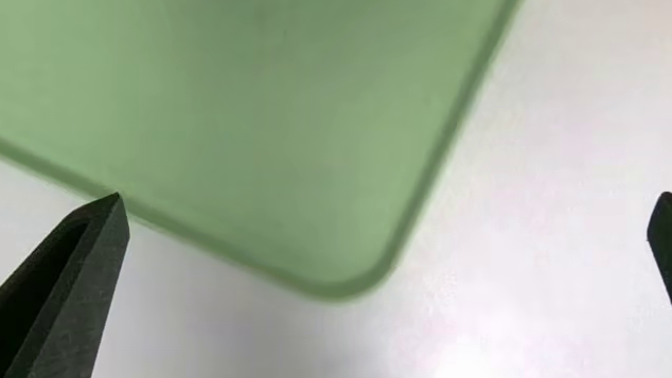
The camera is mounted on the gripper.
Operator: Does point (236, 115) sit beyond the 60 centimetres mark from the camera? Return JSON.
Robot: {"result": false}
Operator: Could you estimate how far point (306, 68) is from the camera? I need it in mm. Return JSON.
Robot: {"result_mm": 336}
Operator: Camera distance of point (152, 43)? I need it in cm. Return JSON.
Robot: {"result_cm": 33.8}
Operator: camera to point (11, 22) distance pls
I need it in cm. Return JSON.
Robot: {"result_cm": 33.9}
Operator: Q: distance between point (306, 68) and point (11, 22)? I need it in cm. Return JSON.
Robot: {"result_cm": 14.6}
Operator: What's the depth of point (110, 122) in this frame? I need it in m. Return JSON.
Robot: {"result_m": 0.341}
